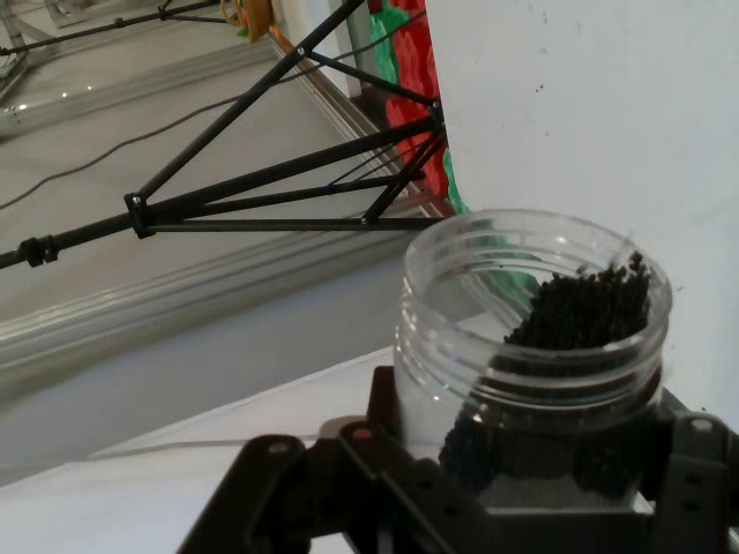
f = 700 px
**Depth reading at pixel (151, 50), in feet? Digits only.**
11.2

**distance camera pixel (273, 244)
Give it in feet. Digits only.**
3.9

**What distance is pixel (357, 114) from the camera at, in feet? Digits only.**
5.6

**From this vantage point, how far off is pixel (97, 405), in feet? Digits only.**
3.4

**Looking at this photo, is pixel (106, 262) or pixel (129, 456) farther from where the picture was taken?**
pixel (106, 262)

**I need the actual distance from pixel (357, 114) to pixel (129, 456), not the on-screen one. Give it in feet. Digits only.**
3.5

